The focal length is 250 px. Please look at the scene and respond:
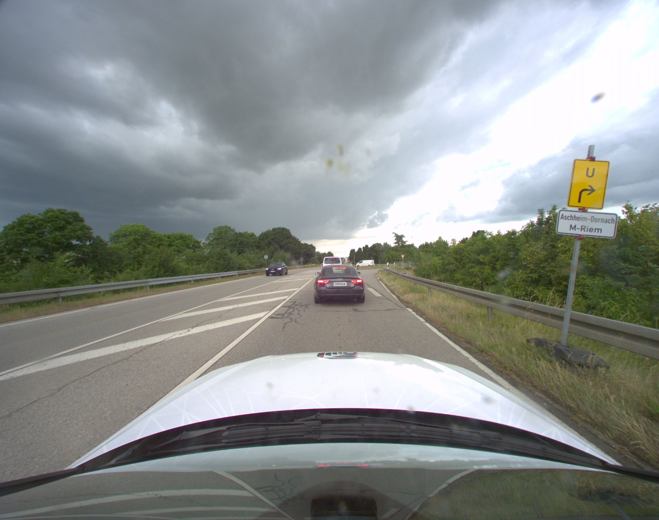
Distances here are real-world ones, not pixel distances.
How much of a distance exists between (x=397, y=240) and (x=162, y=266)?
216 ft

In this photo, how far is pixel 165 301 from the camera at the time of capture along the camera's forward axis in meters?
9.91

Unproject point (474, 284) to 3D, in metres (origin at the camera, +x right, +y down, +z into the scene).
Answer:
(12.64, 2.31, 22.19)

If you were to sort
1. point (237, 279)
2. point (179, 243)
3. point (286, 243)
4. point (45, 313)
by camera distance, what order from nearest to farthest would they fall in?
point (45, 313) < point (237, 279) < point (179, 243) < point (286, 243)

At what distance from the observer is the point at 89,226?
3099 centimetres

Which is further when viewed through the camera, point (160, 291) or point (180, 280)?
point (180, 280)

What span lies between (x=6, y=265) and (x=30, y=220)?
5188mm

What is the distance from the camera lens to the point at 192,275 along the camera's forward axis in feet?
62.1

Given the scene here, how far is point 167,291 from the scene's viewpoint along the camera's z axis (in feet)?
43.0

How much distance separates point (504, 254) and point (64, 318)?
84.5 ft

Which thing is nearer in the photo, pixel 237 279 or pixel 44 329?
pixel 44 329

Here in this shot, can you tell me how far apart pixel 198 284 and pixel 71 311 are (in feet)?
27.6

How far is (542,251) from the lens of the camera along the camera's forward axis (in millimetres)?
15446

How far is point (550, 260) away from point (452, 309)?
13619 millimetres

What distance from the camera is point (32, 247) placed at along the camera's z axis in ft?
97.2

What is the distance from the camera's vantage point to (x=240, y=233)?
212 ft

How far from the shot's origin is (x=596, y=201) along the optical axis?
3.26 metres

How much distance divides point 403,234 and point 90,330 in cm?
7611

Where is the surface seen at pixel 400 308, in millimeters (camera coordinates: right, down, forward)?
(2128, 1564, 7871)

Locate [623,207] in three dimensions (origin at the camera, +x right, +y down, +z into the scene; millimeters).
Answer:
(14696, -2582, 12542)

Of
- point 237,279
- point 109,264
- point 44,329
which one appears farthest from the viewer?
point 109,264

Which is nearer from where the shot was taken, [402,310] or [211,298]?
[402,310]

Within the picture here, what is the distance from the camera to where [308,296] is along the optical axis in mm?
10873
